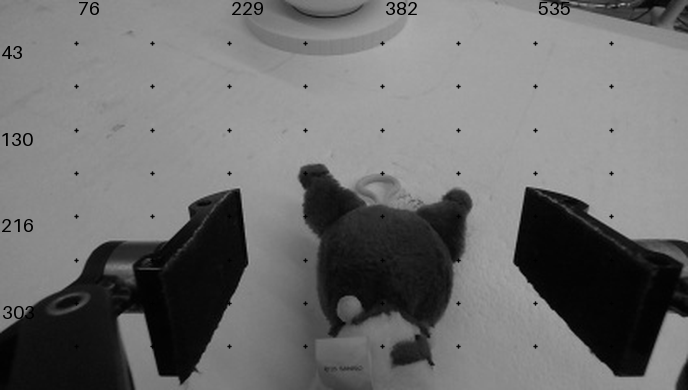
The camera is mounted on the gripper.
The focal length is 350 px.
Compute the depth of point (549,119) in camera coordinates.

roughly 10.5 inches

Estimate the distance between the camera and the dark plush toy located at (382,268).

roughly 5.3 inches

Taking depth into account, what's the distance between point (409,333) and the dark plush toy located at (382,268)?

roughly 1.0 inches

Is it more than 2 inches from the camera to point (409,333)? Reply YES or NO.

YES

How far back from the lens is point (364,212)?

roughly 6.1 inches

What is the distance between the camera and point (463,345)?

roughly 6.5 inches

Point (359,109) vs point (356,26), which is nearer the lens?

point (359,109)

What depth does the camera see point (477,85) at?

roughly 11.5 inches

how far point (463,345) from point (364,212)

roughly 3.2 inches

